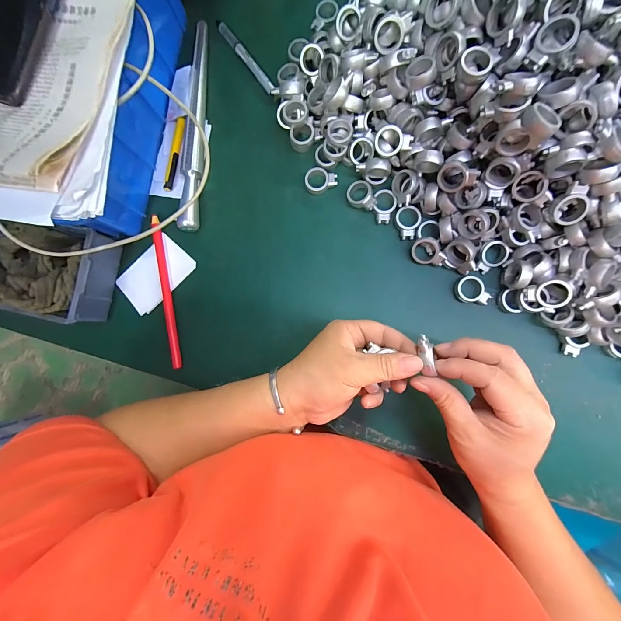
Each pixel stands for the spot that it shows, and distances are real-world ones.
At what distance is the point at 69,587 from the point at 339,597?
118 millimetres

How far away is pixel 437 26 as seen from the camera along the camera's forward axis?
259 mm

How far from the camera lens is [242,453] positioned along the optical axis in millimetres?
210

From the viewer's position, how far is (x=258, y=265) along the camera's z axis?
33.1 cm

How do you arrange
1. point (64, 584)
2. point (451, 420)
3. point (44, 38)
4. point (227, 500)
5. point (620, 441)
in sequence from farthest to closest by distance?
point (620, 441)
point (44, 38)
point (451, 420)
point (227, 500)
point (64, 584)

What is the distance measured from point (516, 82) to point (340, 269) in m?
0.203

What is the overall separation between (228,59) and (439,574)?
0.503 m

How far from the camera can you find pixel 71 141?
22.2cm

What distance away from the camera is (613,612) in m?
0.218

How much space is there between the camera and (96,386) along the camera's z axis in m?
1.155

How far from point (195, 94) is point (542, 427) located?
1.425 feet

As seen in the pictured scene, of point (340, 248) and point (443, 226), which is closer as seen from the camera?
point (443, 226)

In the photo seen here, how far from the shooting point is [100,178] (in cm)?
23.1

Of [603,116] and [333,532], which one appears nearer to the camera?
[333,532]

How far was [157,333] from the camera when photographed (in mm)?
332

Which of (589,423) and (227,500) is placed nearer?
(227,500)

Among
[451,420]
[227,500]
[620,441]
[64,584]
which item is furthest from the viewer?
[620,441]

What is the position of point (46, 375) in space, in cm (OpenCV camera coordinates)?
(-109.5, 26.9, 124.4)

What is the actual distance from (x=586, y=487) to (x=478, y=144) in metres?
0.333

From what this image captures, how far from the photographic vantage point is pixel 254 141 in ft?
1.110

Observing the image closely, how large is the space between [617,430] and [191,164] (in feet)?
1.637

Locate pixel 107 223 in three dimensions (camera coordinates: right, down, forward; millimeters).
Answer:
(-199, -85, 294)

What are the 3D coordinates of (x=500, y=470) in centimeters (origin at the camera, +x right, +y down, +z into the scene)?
(13.1, 11.1, 20.8)
